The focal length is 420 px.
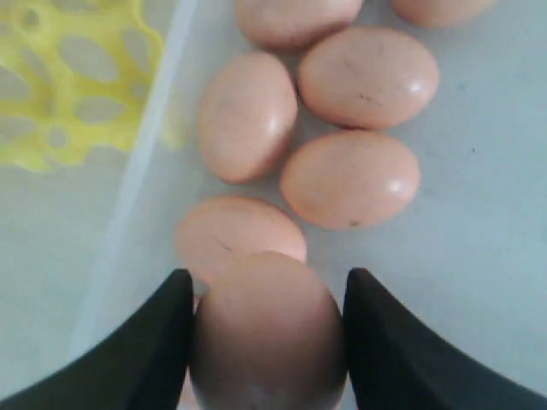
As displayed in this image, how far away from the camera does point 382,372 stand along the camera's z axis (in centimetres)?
8.9

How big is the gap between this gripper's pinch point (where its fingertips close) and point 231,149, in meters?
0.075

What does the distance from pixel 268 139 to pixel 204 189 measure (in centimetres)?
5.9

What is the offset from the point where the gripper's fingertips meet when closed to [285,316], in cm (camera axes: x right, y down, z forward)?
(0.4, -0.3, -2.6)

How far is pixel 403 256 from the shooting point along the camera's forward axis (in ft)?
0.677

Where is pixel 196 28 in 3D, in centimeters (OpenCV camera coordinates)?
(-3.9, -8.2, 21.8)

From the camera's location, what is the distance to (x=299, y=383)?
9.0 centimetres

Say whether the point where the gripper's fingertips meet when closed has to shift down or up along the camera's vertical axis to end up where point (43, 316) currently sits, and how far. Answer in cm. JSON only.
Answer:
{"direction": "down", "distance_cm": 3.8}

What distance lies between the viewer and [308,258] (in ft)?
0.693

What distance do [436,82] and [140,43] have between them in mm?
147

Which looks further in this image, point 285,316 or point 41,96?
point 41,96

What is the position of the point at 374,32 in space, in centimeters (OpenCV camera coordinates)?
(4.0, -6.1, 16.6)

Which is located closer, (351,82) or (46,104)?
(351,82)

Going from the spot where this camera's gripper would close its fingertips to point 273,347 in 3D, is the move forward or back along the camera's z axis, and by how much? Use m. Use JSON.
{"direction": "back", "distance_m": 0.029}

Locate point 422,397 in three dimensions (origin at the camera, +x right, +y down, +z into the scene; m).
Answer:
(0.024, 0.033, 0.067)

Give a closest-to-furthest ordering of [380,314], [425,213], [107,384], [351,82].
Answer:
[107,384], [380,314], [351,82], [425,213]

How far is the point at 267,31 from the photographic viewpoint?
0.175m

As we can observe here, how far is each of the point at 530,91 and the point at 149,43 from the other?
0.625 feet

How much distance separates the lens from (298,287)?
3.91 inches

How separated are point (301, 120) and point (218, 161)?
0.048 metres

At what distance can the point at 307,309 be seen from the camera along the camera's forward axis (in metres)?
0.097

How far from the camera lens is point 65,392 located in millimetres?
64

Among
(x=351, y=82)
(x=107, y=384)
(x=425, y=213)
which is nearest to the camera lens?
(x=107, y=384)

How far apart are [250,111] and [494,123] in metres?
0.120

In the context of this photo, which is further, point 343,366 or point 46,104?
point 46,104

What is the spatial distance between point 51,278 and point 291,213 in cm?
13.4

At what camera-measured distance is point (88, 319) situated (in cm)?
22.5
